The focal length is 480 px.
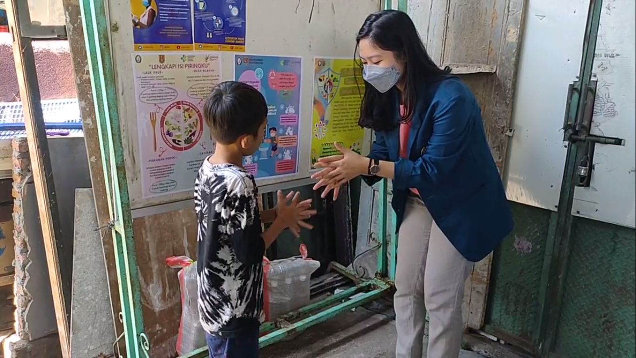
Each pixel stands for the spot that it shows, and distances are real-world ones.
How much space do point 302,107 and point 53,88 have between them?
0.99m

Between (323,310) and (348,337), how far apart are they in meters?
0.18

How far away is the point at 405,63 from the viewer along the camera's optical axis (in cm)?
151

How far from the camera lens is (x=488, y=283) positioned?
2.20m

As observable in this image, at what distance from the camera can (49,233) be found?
1.84m

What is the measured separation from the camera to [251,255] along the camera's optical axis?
133cm

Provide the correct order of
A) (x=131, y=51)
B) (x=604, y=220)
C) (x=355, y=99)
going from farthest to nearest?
1. (x=355, y=99)
2. (x=604, y=220)
3. (x=131, y=51)

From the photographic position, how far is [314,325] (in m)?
2.25

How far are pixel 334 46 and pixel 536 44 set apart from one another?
80 cm

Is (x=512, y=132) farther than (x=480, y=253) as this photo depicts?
Yes

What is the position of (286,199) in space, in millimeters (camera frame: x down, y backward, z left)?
(63, -1483, 98)

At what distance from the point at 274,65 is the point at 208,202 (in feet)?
2.31

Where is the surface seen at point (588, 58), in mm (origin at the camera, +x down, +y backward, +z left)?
(-442, -1742, -991)

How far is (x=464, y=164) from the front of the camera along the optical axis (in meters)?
1.46

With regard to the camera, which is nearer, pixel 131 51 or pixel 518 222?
pixel 131 51

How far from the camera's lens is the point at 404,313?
69.4 inches

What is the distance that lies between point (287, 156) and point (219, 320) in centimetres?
77

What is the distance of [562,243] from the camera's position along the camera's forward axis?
6.30 ft

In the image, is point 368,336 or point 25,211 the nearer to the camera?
point 25,211

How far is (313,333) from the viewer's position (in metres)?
2.29

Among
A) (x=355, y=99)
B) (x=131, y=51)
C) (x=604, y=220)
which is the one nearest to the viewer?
(x=131, y=51)

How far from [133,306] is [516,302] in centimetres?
162

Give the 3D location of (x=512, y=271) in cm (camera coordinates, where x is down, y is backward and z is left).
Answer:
(42, -214, -87)
